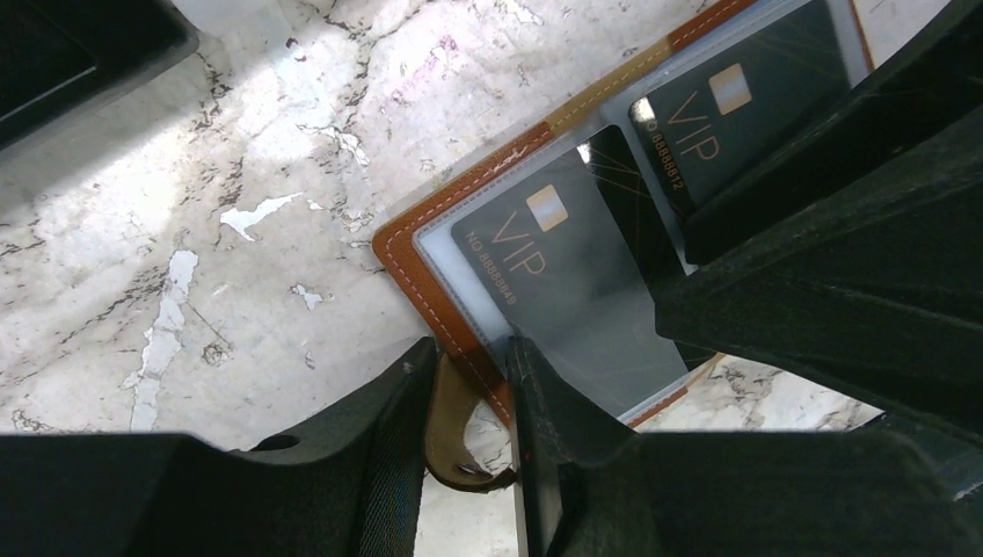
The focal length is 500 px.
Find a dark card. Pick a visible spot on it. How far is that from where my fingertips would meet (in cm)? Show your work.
Where the fingertips would meet: pixel (471, 347), depth ≈ 14.9 cm
Dark card: pixel (721, 115), depth ≈ 13.9 cm
Ahead = object depth - fingertip depth = 13.9 - 14.9 = -1.0 cm
Right of the fingertips ≈ 7.0 cm
Down from the fingertips ≈ -6.6 cm
Distance = √(ahead² + right² + down²) = √((-1.0)² + 7.0² + (-6.6)²) = 9.7 cm
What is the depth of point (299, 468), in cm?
4.2
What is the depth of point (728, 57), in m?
0.135
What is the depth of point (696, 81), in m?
0.136
